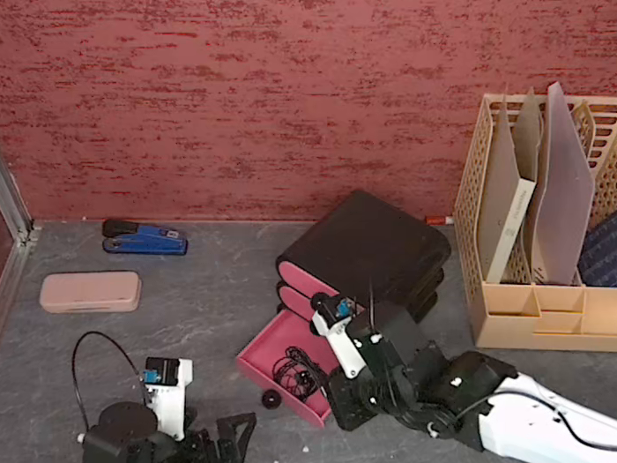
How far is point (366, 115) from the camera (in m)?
1.080
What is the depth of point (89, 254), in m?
1.191
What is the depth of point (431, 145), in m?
1.126
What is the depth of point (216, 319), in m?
1.100
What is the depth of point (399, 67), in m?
1.011
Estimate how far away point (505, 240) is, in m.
0.955
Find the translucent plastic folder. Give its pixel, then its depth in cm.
(568, 187), 101.3 cm
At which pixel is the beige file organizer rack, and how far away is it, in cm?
(565, 212), 103.3 cm
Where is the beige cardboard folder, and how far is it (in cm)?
(507, 204), 91.2 cm
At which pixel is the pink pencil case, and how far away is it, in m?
(62, 292), 1.108 m
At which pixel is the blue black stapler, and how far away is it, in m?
(121, 235), 1.187 m
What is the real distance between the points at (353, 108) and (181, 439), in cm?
62.4
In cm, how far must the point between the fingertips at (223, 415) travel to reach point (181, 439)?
10.4
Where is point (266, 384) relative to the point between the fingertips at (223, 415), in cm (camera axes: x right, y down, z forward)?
4.7, -1.5, 15.7
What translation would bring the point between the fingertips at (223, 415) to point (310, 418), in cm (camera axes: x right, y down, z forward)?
11.4, 2.8, 11.8
